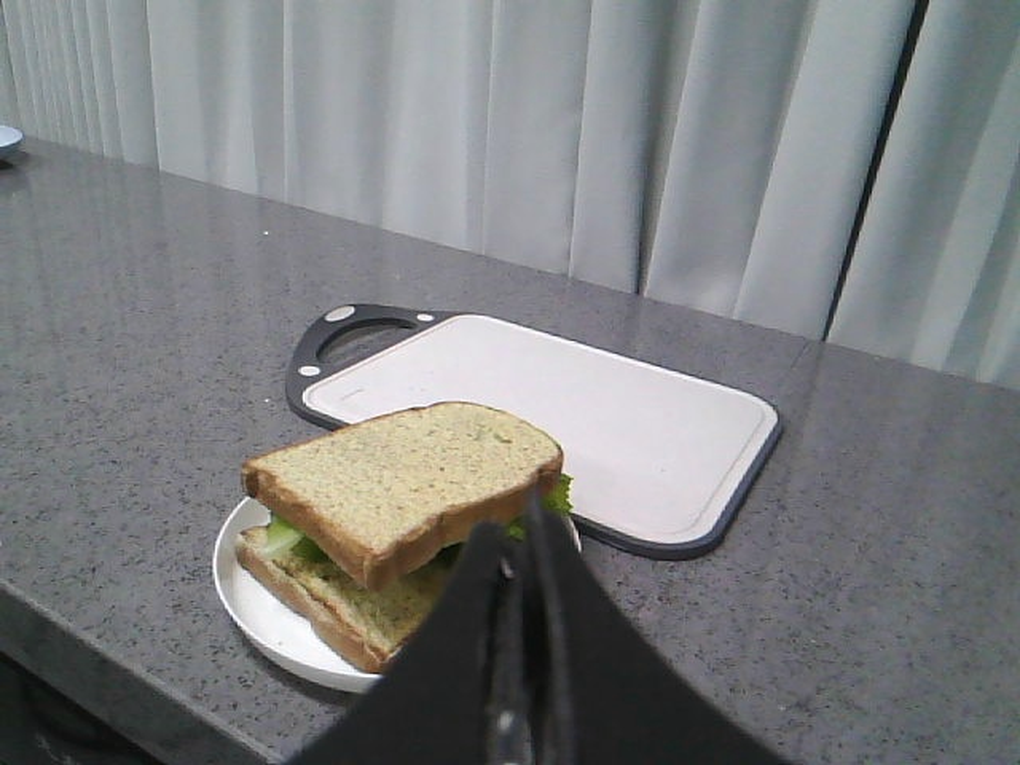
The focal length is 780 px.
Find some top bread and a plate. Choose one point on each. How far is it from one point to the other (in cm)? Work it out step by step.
Top bread: at (394, 486), depth ≈ 36.9 cm
Plate: at (281, 633), depth ≈ 36.3 cm
Gap in the image plane ≈ 8.3 cm
Depth gap = 36.9 − 36.3 = 0.6 cm
Distance = √(gap in the image plane² + depth gap²) = √(8.3² + 0.6²) = 8.3 cm
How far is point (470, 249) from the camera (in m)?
0.94
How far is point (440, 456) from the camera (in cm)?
39.9
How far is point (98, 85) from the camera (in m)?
1.18
